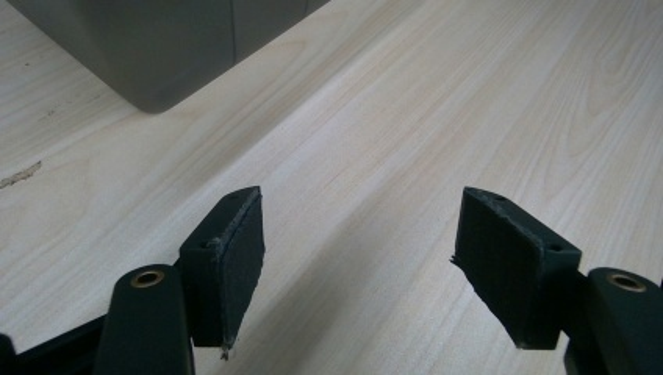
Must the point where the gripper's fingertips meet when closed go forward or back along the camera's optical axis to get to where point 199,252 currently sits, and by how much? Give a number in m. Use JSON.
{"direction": "back", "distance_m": 0.045}

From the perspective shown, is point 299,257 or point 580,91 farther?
point 580,91

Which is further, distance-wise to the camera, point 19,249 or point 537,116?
point 537,116

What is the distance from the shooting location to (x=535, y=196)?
187 mm

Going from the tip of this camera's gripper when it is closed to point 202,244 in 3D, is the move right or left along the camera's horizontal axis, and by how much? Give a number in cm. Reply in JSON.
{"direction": "left", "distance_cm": 3.7}

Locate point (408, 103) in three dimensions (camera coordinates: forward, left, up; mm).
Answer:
(201, -46, 50)

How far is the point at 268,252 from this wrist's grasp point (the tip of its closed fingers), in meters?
0.058

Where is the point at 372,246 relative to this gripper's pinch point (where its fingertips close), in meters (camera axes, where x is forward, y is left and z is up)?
(0.047, -0.010, -0.020)

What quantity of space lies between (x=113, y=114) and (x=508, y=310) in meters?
0.186

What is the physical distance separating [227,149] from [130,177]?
45 mm

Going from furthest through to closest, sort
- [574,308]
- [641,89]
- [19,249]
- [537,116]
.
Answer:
[641,89]
[537,116]
[19,249]
[574,308]

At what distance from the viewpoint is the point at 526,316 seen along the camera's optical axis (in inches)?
2.79

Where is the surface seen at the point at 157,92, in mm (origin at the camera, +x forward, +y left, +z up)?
(160, 83, 45)

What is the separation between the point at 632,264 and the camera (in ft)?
0.585

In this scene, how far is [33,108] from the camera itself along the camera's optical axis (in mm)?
162

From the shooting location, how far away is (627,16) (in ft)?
0.919

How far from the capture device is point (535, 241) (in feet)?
0.228

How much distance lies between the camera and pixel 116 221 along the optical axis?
0.147 meters

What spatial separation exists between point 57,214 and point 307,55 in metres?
0.150

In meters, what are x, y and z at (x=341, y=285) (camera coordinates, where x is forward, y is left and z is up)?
(0.151, -0.005, -0.043)

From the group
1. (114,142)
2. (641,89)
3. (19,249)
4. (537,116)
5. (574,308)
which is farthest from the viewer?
(641,89)

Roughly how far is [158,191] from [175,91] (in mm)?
51

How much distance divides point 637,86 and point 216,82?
289mm

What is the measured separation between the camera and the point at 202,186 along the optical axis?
160mm

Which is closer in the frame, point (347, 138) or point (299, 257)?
point (299, 257)

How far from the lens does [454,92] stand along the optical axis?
0.691 ft

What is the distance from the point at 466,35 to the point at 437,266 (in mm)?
169
